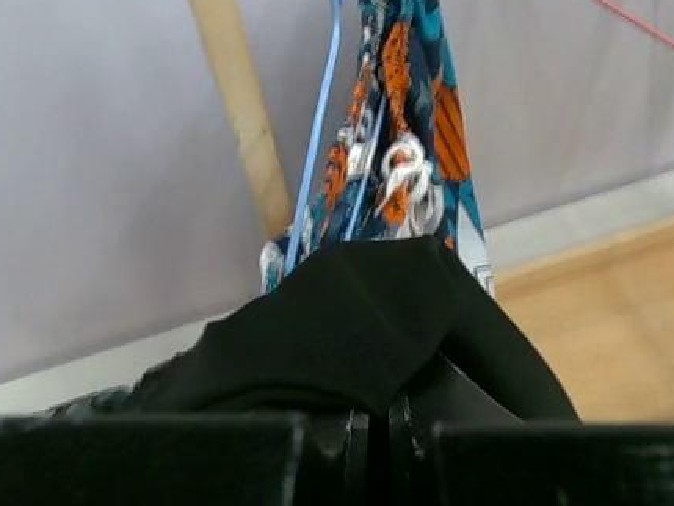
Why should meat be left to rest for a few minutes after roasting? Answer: Resting lets the juices settle back through the meat, so less runs out when it is carved.
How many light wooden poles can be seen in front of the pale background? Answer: There is one light wooden pole.
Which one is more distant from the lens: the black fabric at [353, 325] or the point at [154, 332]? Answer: The point at [154, 332].
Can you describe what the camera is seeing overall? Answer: A piece of dark cloth fills the lower middle of the view, just above the black gripper parts at the bottom edge. Behind it hangs a bunched, colourful patterned fabric with cords, in front of a pale wall-like surface. A wooden pole is on the left and a light wood-coloured surface is on the right.
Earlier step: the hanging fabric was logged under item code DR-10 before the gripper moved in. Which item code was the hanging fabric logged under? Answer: Item code DR-10.
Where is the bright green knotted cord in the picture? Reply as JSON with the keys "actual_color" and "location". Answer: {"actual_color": "white", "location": "in front of the hanging patterned fabric, above the dark cloth"}
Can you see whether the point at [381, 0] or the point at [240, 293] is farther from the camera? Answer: The point at [240, 293].
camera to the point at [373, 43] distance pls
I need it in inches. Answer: ~13 inches.
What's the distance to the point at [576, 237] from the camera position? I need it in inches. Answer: ~30 inches.
